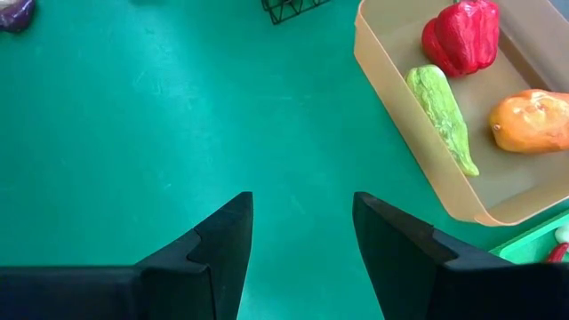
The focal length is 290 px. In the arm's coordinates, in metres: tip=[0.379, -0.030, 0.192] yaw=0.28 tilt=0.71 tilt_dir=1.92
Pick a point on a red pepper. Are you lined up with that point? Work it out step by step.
Red pepper: at (460, 34)
Where the gripper would land if it went straight down: (304, 242)
Error right in the picture ≈ 0.165 m
Error up in the picture ≈ 0.202 m
Picture right, in the arm's axes = (cos(yaw), sin(yaw)) = (cos(0.28), sin(0.28)) = (0.961, 0.276)
Picture up, in the arm's axes = (-sin(yaw), cos(yaw)) = (-0.276, 0.961)
Move = error right × picture right + error up × picture up = 0.165 × (0.961, 0.276) + 0.202 × (-0.276, 0.961) = (0.103, 0.240) m
Goal = tip + move = (0.379, -0.030) + (0.103, 0.240) = (0.482, 0.210) m
Length of the move = √(0.103² + 0.240²) = 0.261 m
Lined up (within 0.02 m)? 0.261 ≥ 0.02, so no
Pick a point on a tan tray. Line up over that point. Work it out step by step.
Tan tray: at (520, 185)
Where the gripper would land if it went straight down: (304, 242)
Error right in the picture ≈ 0.227 m
Error up in the picture ≈ 0.056 m
Picture right, in the arm's axes = (cos(yaw), sin(yaw)) = (cos(0.28), sin(0.28)) = (0.961, 0.276)
Picture up, in the arm's axes = (-sin(yaw), cos(yaw)) = (-0.276, 0.961)
Move = error right × picture right + error up × picture up = 0.227 × (0.961, 0.276) + 0.056 × (-0.276, 0.961) = (0.203, 0.116) m
Goal = tip + move = (0.379, -0.030) + (0.203, 0.116) = (0.582, 0.086) m
Length of the move = √(0.203² + 0.116²) = 0.234 m
Lined up before the move (within 0.02 m)? 0.234 ≥ 0.02, so no
